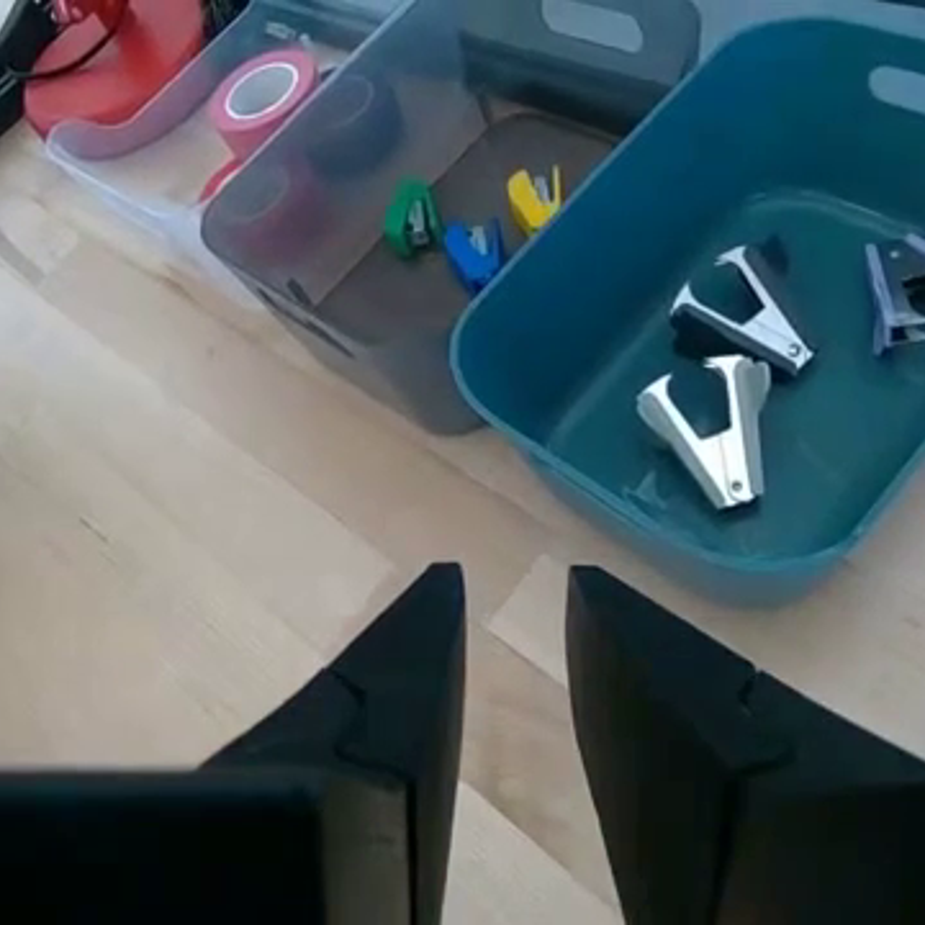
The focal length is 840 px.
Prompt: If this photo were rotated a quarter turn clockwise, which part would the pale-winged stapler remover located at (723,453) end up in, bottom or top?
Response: bottom

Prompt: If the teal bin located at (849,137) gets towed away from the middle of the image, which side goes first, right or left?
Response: right

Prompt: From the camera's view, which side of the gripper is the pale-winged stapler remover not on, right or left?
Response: left

